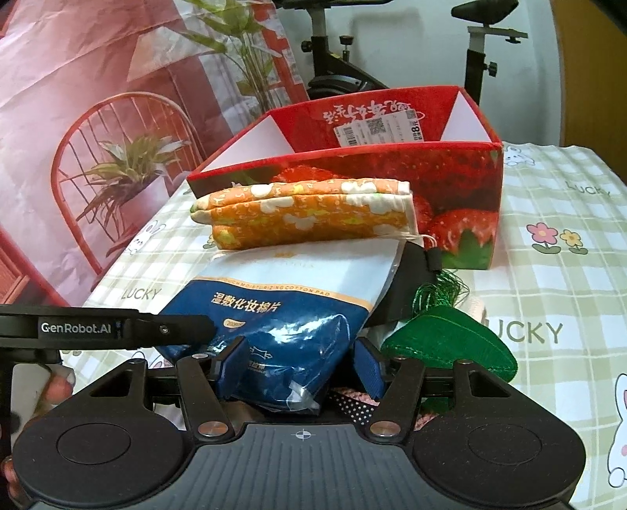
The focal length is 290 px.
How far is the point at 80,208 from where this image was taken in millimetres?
512

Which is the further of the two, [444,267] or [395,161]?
[444,267]

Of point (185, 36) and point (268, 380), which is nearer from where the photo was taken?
point (268, 380)

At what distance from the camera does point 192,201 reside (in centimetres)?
57.8

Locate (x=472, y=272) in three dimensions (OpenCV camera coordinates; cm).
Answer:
(16.6, -0.2, 24.6)

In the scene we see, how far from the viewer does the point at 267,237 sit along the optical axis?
232mm

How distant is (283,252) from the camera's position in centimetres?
22.5

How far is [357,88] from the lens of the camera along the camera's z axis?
933 mm

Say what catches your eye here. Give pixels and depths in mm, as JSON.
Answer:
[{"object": "exercise bike", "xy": [321, 59], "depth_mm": 916}, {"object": "box", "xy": [353, 157], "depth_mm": 212}, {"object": "pouch", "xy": [282, 306], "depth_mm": 162}, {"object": "cloth", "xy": [306, 212], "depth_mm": 200}]

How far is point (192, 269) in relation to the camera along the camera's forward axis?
1.301 ft

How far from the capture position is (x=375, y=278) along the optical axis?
16.4cm

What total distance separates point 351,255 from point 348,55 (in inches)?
41.57

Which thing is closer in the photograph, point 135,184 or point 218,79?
point 135,184

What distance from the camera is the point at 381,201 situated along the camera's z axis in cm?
17.7

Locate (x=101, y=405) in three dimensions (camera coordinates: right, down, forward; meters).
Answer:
(-0.050, 0.033, 0.056)

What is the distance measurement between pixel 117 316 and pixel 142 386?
0.066 meters

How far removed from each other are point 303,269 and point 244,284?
0.040 m

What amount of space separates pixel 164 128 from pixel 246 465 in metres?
0.781
